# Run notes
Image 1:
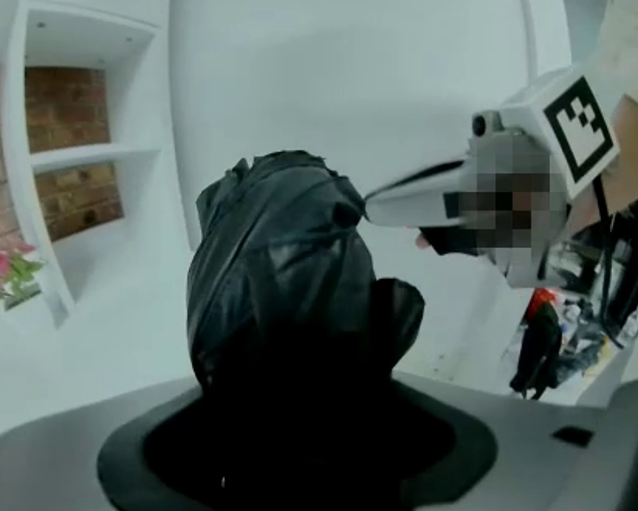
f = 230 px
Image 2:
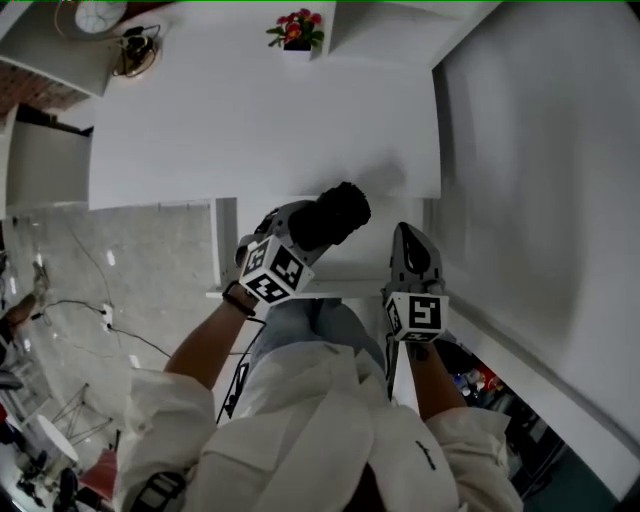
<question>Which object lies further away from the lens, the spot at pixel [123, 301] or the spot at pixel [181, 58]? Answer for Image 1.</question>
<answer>spot at pixel [181, 58]</answer>
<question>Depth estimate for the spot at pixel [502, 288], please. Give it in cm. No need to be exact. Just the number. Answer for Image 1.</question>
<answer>46</answer>
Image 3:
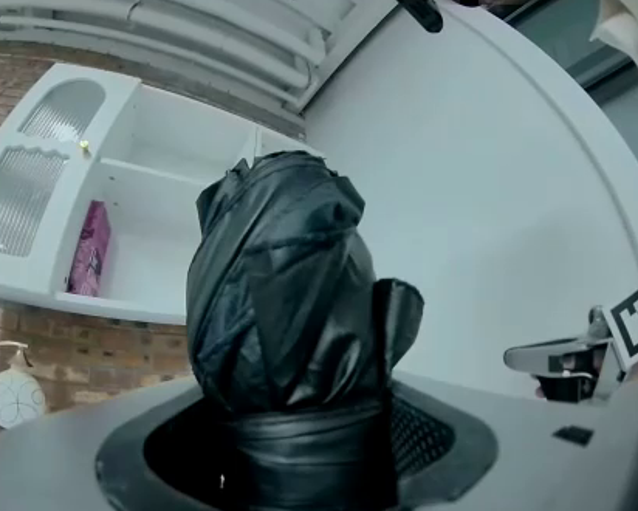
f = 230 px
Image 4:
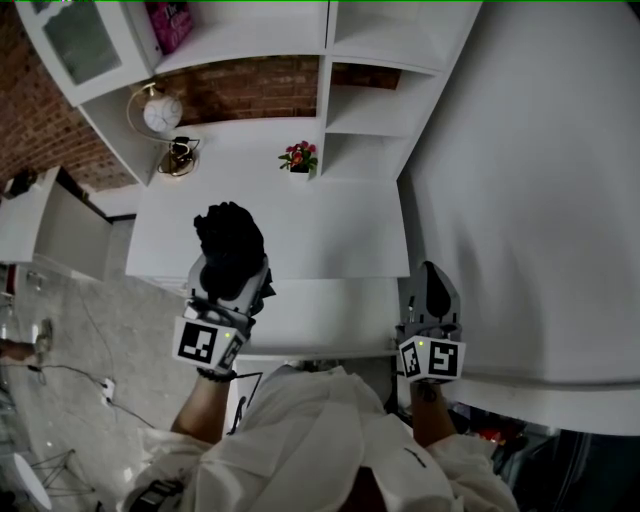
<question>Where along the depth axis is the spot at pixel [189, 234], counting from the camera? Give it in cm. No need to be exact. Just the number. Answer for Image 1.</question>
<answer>76</answer>
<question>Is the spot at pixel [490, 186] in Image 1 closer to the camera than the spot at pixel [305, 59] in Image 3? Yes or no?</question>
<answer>Yes.</answer>
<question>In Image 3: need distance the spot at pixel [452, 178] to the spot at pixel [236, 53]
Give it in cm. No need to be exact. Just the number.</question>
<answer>117</answer>
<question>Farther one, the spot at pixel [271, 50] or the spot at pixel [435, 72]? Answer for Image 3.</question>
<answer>spot at pixel [271, 50]</answer>
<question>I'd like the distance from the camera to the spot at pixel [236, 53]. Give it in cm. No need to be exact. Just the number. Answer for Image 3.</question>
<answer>92</answer>
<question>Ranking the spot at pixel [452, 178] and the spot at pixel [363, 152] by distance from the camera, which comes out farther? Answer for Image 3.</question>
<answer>spot at pixel [363, 152]</answer>
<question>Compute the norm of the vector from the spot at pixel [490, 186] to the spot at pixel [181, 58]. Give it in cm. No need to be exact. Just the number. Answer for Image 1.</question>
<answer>83</answer>
